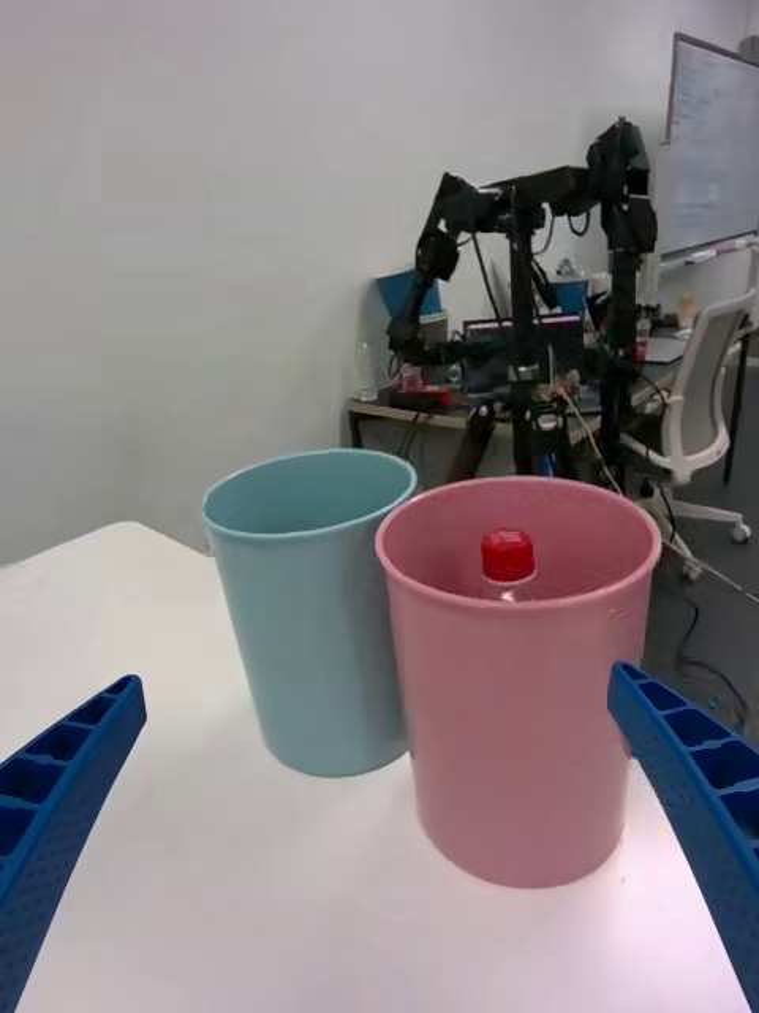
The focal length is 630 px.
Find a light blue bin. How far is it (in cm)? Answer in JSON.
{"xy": [304, 586], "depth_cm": 41.5}
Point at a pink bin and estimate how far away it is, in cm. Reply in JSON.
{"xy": [514, 747], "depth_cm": 34.3}
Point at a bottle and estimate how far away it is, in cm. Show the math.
Location: (506, 564)
Edge pixels: (483, 566), (534, 564)
Apparent size = √((534 − 483)² + (566 − 564)²) = 51 px
Physical size ≈ 2.8 cm
Depth = focal length × physical size / apparent size = 630 × 2.8 / 51 = 34.6 cm
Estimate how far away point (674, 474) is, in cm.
206.6
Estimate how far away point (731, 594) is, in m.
2.039
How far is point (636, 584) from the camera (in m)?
0.310
